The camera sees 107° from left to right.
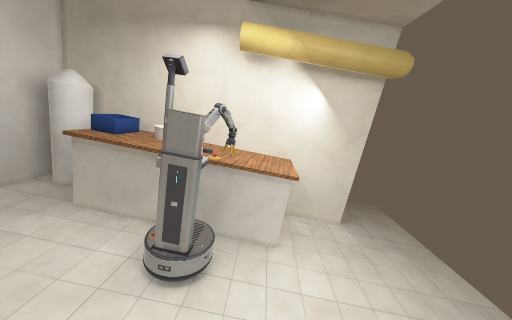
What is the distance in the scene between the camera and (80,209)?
7.036ft

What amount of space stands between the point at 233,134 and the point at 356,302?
1.818m

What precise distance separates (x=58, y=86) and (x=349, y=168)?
3.792m

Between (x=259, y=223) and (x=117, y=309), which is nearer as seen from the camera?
(x=117, y=309)

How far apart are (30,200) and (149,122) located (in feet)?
4.970

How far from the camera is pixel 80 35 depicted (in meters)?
2.562

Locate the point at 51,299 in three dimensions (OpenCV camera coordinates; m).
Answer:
(-1.304, 0.889, 1.232)

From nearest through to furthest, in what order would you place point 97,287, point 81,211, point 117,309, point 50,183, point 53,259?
point 117,309
point 97,287
point 53,259
point 81,211
point 50,183

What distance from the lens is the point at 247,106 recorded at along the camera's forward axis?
2.623m

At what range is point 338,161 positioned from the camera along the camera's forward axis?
2706 mm

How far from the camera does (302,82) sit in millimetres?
2512

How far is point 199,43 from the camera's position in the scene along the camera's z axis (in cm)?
249.0

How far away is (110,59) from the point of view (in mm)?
2604

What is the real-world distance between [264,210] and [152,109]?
209.3 cm

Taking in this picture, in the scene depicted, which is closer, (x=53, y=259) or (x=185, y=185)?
(x=185, y=185)

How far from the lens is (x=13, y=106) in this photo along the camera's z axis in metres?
2.238

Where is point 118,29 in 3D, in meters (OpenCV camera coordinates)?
(-1.789, -1.698, 2.516)

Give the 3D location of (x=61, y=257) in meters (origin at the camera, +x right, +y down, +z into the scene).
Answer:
(-1.541, 0.773, 1.532)

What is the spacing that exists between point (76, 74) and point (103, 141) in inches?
48.71

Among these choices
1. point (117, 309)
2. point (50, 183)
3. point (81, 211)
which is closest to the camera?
point (117, 309)

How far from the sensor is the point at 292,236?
2404 millimetres

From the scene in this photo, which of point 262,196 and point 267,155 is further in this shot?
point 267,155

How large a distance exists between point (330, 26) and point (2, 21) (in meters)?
3.575
